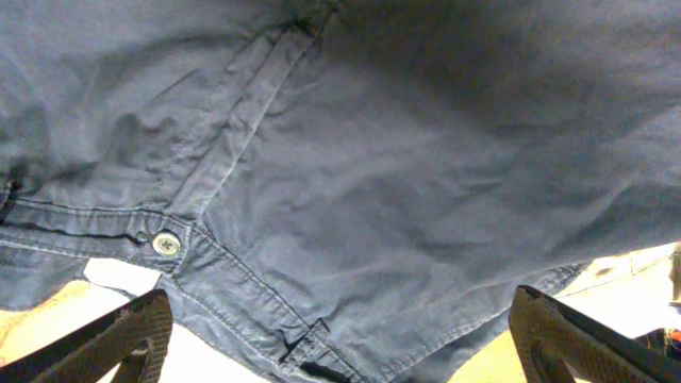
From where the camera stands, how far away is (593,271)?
230mm

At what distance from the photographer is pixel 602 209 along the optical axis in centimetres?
22.1

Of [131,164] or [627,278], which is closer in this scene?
[131,164]

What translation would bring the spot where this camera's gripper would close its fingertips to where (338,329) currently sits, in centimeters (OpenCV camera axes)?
(0.1, 6.5, 15.2)

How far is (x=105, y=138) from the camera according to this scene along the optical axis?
210 mm

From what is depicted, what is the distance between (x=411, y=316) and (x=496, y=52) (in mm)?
185

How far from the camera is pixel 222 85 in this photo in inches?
8.28

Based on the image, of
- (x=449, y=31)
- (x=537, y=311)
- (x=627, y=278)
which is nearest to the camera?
(x=537, y=311)

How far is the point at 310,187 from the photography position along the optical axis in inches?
8.93

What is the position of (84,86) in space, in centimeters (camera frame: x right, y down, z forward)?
(-15.1, -6.2, 20.4)

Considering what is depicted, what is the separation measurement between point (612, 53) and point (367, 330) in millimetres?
235

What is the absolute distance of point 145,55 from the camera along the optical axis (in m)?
0.203

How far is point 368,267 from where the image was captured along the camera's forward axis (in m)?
0.241

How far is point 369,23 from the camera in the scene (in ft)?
0.688

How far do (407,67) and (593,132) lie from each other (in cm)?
12.3

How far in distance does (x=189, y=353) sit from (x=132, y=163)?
137 millimetres

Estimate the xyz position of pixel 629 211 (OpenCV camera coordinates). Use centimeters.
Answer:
(18.7, 1.4, 21.8)

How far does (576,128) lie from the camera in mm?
214

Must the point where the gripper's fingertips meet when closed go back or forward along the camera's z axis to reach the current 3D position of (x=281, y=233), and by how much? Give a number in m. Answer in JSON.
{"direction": "forward", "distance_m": 0.136}

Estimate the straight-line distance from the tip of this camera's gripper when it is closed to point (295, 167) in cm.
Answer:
14.0

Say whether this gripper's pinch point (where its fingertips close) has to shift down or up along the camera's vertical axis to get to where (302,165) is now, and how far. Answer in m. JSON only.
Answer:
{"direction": "up", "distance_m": 0.051}

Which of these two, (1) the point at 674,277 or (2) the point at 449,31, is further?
(1) the point at 674,277

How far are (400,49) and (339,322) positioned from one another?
189mm

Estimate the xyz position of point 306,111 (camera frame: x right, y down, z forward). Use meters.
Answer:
(-0.019, -0.050, 0.217)

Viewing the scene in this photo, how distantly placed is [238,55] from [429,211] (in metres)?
0.158

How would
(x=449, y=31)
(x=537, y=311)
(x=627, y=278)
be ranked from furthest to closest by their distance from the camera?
(x=627, y=278)
(x=449, y=31)
(x=537, y=311)
